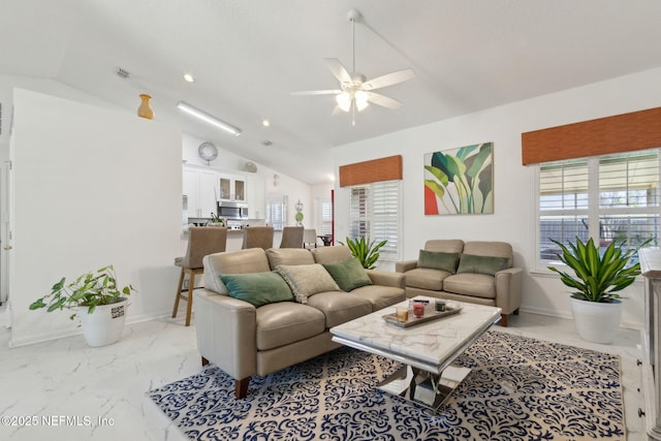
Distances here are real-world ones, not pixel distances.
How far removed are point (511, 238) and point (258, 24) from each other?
12.6 ft

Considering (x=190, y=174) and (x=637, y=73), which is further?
(x=190, y=174)

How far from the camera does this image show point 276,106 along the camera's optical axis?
479 cm

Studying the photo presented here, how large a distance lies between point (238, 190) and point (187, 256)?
4302 mm

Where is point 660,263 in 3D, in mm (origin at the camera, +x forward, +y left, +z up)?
(1202, -1300, -171)

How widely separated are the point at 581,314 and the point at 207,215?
260 inches

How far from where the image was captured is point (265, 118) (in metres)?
5.27

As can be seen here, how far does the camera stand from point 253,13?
3.03 m

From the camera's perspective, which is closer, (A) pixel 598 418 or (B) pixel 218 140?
(A) pixel 598 418

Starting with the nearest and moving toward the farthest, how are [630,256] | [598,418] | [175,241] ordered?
[598,418] → [630,256] → [175,241]

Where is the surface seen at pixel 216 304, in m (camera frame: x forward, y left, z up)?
(2.07, 0.77, -0.57)

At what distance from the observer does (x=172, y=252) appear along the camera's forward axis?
149 inches

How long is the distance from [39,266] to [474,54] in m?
4.72

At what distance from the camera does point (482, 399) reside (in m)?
1.87

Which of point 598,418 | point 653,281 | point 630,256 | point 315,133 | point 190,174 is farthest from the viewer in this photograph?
point 190,174

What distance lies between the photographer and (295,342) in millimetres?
2082

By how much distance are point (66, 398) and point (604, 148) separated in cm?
509

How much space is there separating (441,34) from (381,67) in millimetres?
726

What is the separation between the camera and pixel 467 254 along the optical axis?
12.6 feet

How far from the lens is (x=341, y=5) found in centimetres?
273

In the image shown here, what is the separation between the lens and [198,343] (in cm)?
230

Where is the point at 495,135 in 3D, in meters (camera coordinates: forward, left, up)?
(3.97, -2.14, 1.10)
